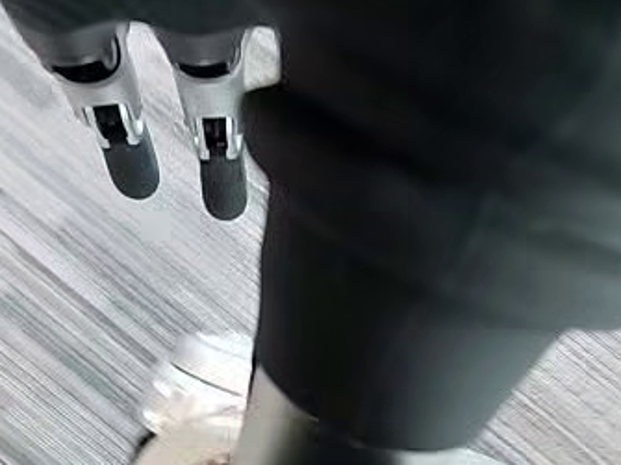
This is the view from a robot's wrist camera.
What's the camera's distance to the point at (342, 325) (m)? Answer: 0.096 metres
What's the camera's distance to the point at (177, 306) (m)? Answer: 0.620 metres
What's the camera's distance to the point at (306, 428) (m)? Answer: 0.103 metres
